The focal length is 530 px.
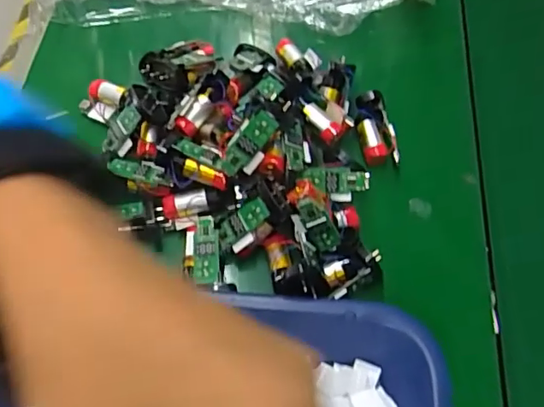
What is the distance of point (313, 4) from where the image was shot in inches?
16.39

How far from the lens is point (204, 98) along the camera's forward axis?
35.2cm

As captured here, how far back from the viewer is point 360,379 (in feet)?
0.99

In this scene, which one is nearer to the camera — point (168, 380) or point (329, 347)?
point (168, 380)

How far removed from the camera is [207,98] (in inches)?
13.86

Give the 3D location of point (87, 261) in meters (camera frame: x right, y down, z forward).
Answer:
(-0.056, 0.018, 0.161)

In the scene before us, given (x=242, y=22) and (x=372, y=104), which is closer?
(x=372, y=104)

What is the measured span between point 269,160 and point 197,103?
6.8 centimetres

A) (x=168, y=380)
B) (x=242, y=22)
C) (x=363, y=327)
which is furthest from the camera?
(x=242, y=22)

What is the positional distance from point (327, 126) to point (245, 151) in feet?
0.21

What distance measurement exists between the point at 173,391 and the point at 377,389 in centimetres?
19.3

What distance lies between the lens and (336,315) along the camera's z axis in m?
0.29

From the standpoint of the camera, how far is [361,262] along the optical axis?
1.050ft

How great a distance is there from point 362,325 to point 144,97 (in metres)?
0.20

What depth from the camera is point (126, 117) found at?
0.35 meters

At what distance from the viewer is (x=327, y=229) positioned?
30.7 cm

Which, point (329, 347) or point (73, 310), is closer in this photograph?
point (73, 310)

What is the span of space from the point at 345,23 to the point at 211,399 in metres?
0.36

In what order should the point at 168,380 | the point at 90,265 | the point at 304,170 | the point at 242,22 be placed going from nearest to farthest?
the point at 168,380 → the point at 90,265 → the point at 304,170 → the point at 242,22

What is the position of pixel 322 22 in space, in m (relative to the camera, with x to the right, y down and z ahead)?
(0.041, -0.146, 0.429)

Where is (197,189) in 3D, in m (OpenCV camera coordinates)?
(-0.048, -0.009, 0.339)

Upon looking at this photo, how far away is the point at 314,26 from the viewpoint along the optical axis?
0.43 meters

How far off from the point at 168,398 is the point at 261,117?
205 millimetres
